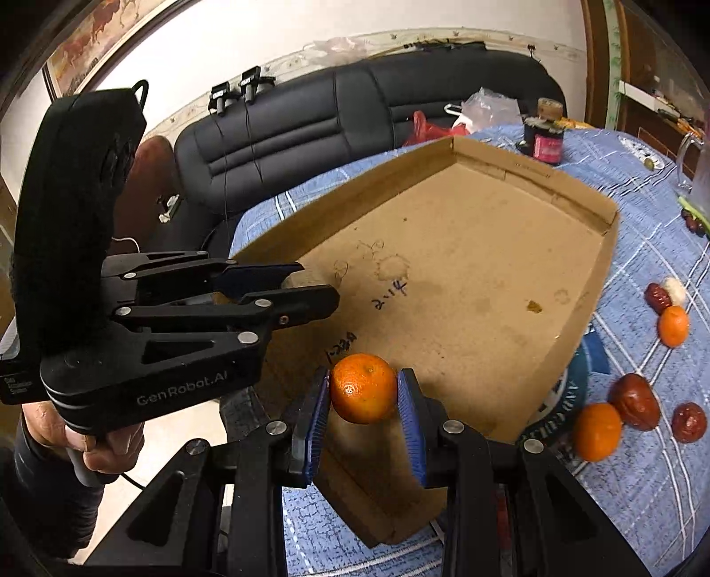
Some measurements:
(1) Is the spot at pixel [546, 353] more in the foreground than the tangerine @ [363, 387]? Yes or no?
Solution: no
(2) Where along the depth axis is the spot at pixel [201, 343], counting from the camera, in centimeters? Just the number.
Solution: 7.9
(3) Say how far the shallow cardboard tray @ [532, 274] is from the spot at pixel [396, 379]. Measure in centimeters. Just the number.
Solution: 13.4
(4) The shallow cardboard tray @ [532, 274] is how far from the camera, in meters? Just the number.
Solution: 0.173
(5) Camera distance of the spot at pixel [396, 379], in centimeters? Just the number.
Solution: 12.2
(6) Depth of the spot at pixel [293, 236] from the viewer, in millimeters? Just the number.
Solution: 217
